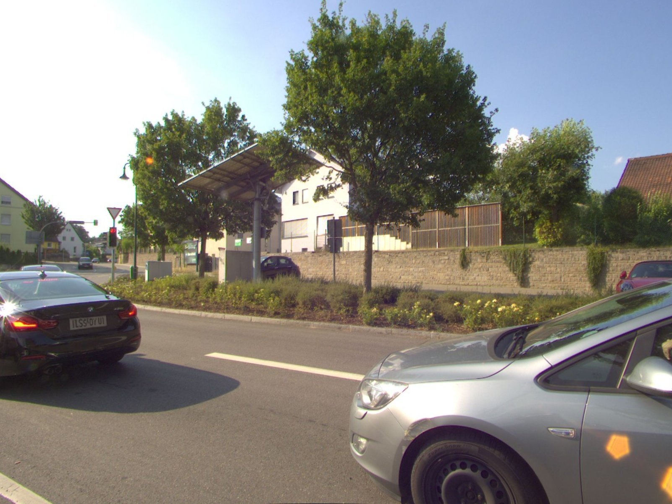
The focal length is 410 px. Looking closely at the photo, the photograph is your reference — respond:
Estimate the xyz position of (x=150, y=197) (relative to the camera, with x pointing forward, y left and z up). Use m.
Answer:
(17.02, 7.82, 2.20)

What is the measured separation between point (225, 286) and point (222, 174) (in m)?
3.80

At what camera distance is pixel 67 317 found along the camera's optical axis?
4777 mm

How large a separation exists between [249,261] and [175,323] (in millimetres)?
5918

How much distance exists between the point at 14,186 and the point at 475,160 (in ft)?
231

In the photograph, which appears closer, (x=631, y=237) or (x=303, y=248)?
(x=631, y=237)

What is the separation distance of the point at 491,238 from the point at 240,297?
17.5 meters

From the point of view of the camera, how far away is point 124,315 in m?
5.45

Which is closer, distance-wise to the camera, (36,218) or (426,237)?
(426,237)

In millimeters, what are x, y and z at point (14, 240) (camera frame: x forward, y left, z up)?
(58051, 47049, 1670)

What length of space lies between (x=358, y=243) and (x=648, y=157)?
2735 centimetres

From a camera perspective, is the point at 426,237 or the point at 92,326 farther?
the point at 426,237

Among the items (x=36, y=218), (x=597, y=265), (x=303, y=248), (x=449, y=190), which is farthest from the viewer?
(x=36, y=218)

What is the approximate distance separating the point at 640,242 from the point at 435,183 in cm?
1330

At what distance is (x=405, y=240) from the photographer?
3046cm

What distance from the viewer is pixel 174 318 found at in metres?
11.1

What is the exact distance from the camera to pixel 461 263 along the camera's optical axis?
23.8 metres

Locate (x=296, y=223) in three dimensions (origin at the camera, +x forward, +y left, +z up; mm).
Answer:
(42836, 4178, 2880)

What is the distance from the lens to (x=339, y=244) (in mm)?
14311

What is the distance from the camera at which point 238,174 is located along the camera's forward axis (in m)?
14.8

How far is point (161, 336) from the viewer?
27.4 ft

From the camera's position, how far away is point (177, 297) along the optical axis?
1446cm

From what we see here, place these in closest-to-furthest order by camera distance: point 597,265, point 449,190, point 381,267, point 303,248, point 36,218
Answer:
point 449,190, point 597,265, point 381,267, point 303,248, point 36,218
